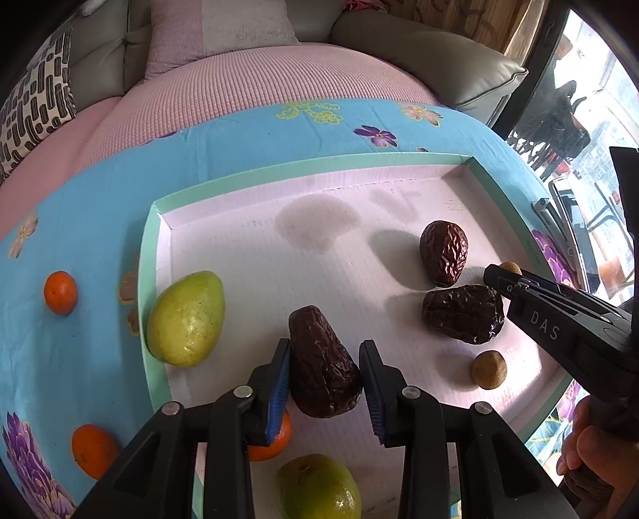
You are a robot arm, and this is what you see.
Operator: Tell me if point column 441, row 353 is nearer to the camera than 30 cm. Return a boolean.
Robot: true
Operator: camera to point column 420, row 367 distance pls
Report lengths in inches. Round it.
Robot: approximately 5 in
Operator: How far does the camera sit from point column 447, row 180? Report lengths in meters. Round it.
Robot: approximately 0.21 m
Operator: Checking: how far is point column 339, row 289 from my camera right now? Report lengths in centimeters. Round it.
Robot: approximately 15 cm
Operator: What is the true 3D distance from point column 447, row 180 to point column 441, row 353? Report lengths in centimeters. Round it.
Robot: approximately 17 cm
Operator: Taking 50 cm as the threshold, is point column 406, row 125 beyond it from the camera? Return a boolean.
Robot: false
